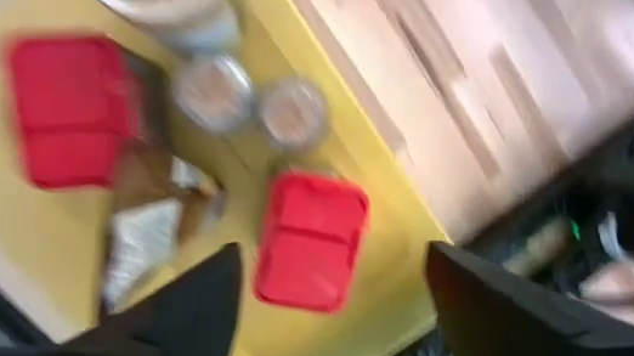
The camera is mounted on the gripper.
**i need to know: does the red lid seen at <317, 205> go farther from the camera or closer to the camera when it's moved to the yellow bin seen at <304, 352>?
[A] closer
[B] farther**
[B]

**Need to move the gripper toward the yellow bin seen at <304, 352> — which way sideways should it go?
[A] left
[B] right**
[A]

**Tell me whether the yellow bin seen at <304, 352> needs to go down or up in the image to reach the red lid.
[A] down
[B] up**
[B]

